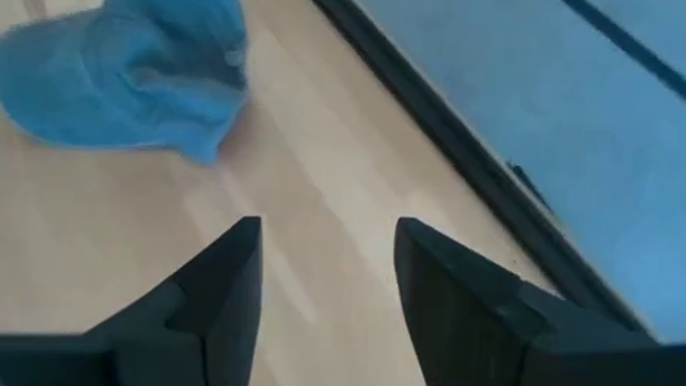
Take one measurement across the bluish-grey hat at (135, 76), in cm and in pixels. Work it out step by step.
True size ≈ 20.0 cm
Endpoints: (4, 110), (246, 48)
Size in pixels = √((246 - 4)² + (110 - 48)²) = 250 px
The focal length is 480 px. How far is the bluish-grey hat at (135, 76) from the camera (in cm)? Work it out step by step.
Distance = focal length · true size / size in pixels = 480 · 20.0 / 250 = 38.4 cm
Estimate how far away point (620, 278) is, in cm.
120.2
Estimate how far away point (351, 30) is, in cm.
43.1
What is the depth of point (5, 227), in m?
0.355
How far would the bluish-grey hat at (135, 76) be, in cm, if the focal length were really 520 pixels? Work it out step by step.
Distance = focal length · true size / size in pixels = 520 · 20.0 / 250 = 41.6 cm
